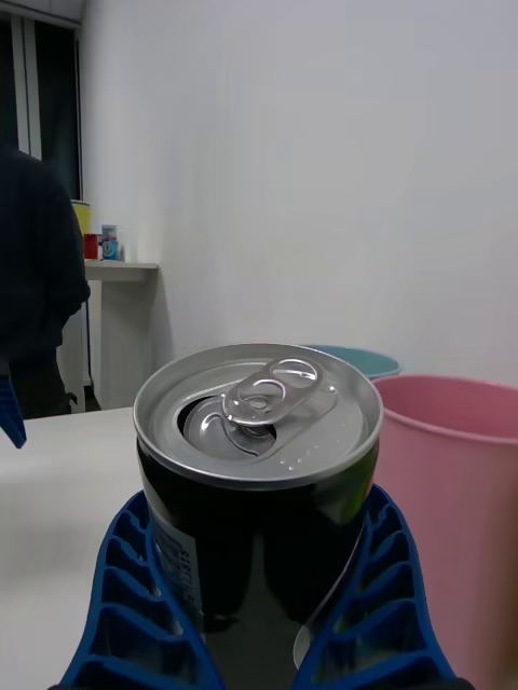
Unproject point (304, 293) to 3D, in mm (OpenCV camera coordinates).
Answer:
(89, -97, 755)

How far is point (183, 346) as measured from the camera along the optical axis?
1.34 m

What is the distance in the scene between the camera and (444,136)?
1.603 ft

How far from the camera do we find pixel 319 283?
2.345ft

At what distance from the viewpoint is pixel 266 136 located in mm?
837

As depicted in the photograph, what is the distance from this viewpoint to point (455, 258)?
48.8 centimetres

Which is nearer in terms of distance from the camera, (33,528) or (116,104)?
(33,528)

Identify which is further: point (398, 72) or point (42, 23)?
point (42, 23)

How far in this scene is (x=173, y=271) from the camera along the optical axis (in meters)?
1.39

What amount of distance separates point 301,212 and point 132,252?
129.6cm

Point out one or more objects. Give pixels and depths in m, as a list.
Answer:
- pink bin (453, 486): 0.286 m

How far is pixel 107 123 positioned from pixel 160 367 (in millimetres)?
1433

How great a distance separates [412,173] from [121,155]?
1.77 meters

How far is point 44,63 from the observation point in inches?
115.02

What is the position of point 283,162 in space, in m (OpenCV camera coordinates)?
(0.054, -0.348, 0.791)

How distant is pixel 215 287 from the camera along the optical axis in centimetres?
109.6

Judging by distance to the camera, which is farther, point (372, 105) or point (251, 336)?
point (251, 336)

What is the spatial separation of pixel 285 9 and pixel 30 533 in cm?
93.1
